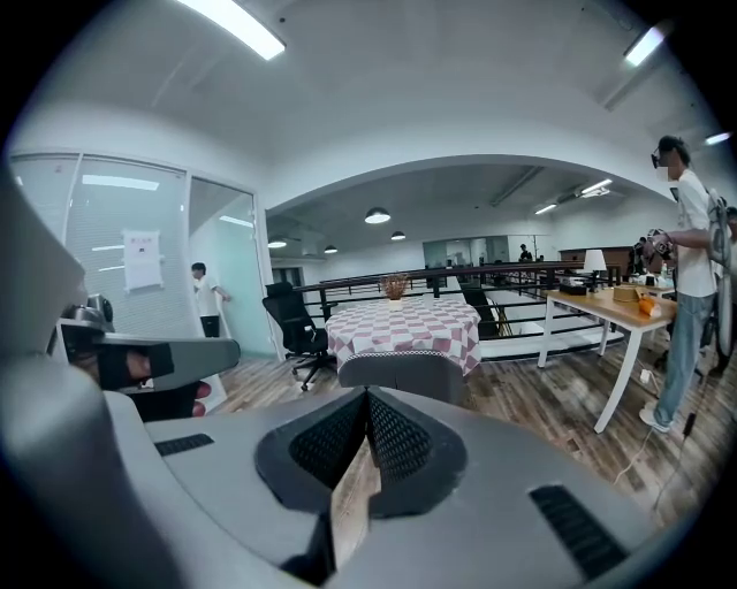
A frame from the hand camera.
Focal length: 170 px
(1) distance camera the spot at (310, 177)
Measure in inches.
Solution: 71 in.
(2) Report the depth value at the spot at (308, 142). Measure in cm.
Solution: 174 cm.
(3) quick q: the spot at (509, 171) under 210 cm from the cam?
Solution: No.
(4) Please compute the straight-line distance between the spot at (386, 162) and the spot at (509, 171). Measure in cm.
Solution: 397 cm.
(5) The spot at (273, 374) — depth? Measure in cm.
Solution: 186 cm.
